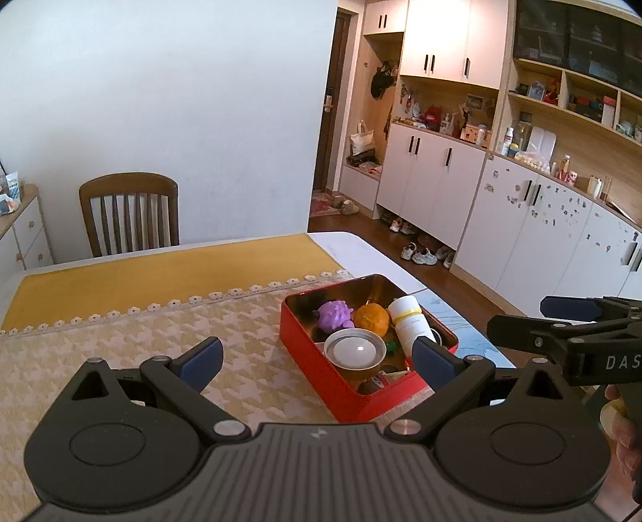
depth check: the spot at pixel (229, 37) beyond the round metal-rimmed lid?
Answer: yes
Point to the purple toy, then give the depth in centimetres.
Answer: (335, 315), 40 cm
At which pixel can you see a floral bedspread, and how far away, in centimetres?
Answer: floral bedspread not found
